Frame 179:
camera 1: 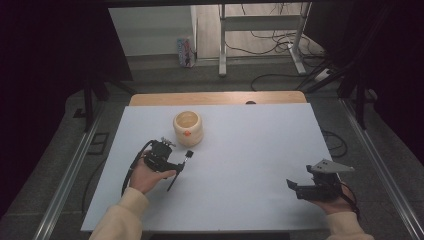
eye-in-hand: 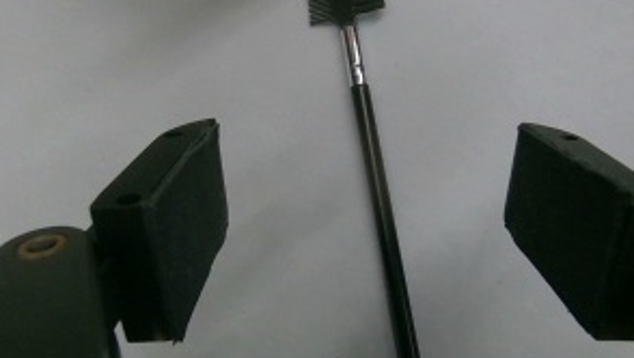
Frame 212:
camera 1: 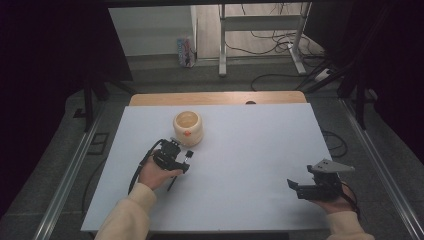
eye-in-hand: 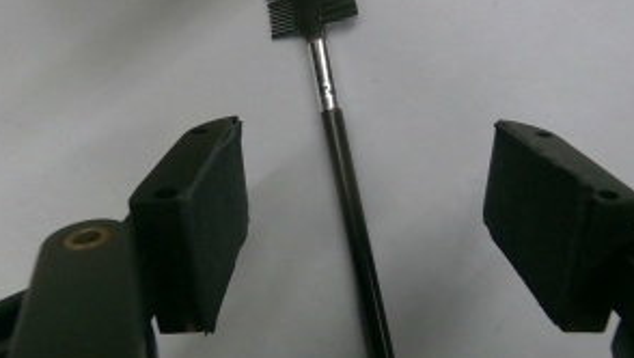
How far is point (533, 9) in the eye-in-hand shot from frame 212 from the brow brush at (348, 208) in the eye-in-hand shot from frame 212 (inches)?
Approx. 3.2 inches.
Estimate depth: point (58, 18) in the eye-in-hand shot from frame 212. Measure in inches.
Approx. 5.4 inches.
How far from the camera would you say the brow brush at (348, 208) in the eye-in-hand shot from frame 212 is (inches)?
Approx. 5.1 inches.
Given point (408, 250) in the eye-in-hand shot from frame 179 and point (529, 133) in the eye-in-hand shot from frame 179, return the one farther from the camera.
Point (408, 250) in the eye-in-hand shot from frame 179.
